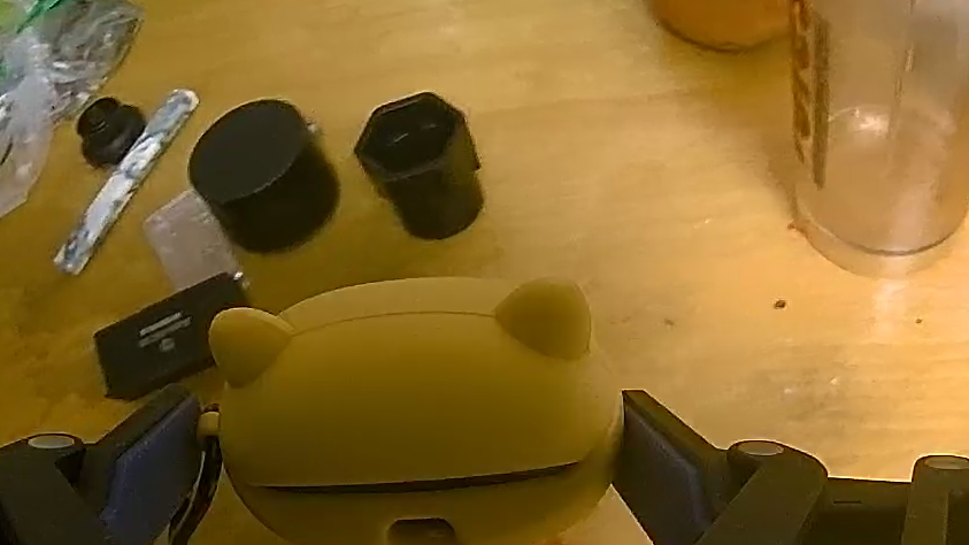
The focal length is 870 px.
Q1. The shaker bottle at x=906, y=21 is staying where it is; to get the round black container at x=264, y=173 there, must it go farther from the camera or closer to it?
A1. closer

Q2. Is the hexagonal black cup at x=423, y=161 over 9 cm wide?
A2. no

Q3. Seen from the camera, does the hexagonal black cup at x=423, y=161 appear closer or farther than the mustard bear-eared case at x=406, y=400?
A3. farther

